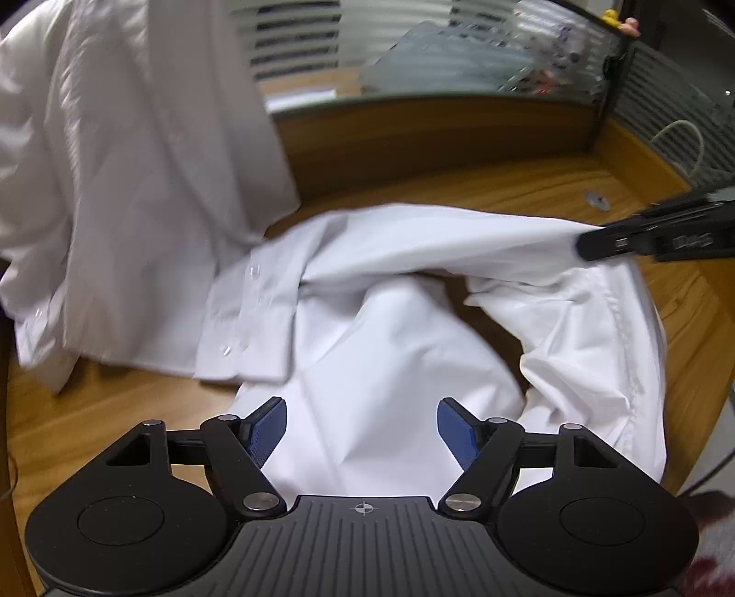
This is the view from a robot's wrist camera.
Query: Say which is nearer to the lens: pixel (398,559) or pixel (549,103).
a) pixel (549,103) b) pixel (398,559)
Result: b
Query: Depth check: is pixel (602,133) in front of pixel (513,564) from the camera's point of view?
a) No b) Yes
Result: a
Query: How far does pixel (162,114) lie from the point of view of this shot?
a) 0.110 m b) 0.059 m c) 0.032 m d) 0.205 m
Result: d
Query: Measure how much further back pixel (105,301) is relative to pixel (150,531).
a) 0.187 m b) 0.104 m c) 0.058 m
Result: a
